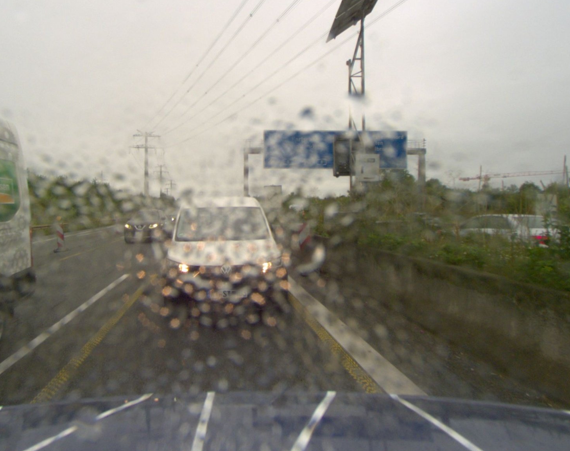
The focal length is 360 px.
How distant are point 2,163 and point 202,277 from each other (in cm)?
276

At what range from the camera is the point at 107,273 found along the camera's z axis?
897cm

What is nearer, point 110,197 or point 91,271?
point 91,271

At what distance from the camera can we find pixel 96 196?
60998 mm

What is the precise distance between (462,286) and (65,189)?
162 ft

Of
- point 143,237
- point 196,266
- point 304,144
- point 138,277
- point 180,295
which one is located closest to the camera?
point 180,295

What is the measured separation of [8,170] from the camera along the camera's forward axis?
11.9 feet

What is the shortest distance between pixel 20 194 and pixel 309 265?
6.10 meters

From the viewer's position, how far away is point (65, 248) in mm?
13055

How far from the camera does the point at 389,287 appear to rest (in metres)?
5.87

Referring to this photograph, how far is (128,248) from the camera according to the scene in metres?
14.9

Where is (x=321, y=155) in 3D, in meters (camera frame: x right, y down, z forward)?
(3.57, -7.86, 41.19)

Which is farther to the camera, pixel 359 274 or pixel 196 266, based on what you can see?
pixel 359 274

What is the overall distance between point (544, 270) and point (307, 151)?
38.0 m

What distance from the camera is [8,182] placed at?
3.60 m

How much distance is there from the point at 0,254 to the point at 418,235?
653 centimetres

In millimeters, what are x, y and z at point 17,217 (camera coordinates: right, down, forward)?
(-3251, -87, 3756)

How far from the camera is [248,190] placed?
131 ft

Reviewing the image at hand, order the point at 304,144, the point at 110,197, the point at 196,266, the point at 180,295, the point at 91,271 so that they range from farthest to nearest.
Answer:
the point at 110,197
the point at 304,144
the point at 91,271
the point at 196,266
the point at 180,295

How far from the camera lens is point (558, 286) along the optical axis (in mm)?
3518

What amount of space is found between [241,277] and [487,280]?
275 cm

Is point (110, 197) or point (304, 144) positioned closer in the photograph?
point (304, 144)

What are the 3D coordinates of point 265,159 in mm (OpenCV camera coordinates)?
(-2595, -7354, 39854)
